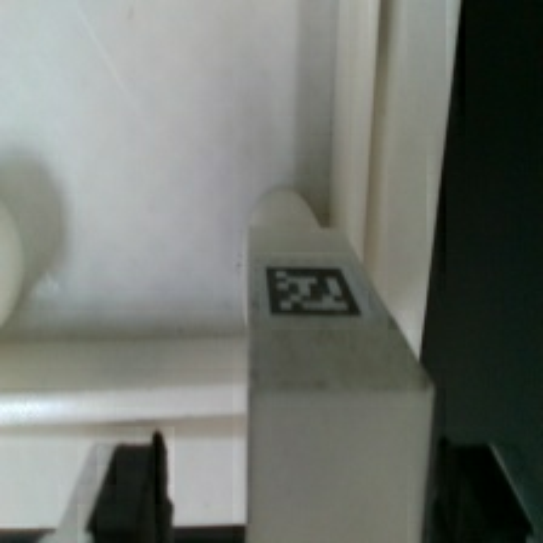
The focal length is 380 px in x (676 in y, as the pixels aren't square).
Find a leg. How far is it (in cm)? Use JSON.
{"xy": [328, 364], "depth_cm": 7.0}
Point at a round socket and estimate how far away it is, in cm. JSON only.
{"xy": [13, 255], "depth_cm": 14.3}
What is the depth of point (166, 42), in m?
0.14
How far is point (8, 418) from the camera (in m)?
0.13
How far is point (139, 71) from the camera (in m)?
0.14
